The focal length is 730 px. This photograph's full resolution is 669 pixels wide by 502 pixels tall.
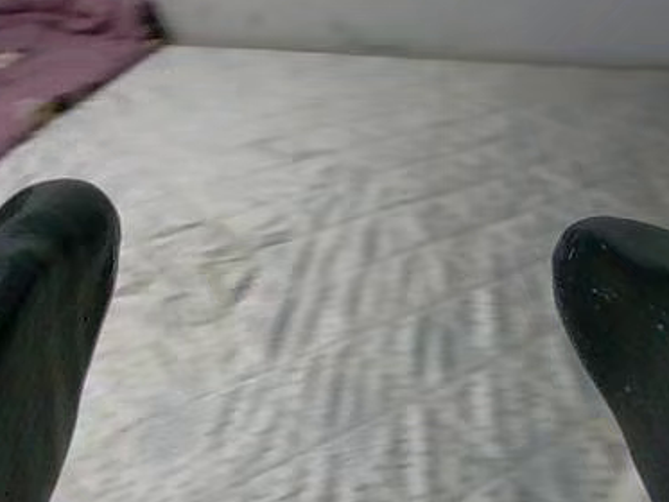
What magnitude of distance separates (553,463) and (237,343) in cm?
29.8

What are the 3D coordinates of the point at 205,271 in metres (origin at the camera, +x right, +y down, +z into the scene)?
(-0.146, 0.023, 0.816)

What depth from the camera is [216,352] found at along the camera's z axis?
697 mm

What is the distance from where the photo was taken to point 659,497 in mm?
86

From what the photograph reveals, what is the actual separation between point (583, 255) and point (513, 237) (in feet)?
2.687

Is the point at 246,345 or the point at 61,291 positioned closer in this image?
the point at 61,291

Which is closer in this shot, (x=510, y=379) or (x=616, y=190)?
(x=510, y=379)

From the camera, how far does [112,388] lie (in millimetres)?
650

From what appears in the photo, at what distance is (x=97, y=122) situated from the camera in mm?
1192

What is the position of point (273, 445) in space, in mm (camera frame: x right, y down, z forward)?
(-50, 156, 601)

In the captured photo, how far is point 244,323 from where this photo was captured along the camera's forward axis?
736 mm

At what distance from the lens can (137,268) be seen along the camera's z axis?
0.817m

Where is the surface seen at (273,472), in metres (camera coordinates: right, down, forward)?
(-0.048, 0.170, 0.578)

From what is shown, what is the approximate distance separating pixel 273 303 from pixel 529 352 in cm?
25.8

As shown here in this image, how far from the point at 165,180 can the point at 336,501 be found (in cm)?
58.6

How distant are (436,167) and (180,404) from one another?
22.58 inches

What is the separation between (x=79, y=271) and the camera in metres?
0.087

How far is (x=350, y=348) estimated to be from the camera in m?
0.705

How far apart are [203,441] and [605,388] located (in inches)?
21.27

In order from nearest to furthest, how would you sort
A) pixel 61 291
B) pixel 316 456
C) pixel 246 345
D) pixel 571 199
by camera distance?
pixel 61 291 < pixel 316 456 < pixel 246 345 < pixel 571 199

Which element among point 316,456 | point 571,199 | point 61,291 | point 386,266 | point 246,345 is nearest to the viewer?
point 61,291

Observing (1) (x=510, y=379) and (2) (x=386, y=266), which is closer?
(1) (x=510, y=379)

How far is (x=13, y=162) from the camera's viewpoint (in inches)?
41.35
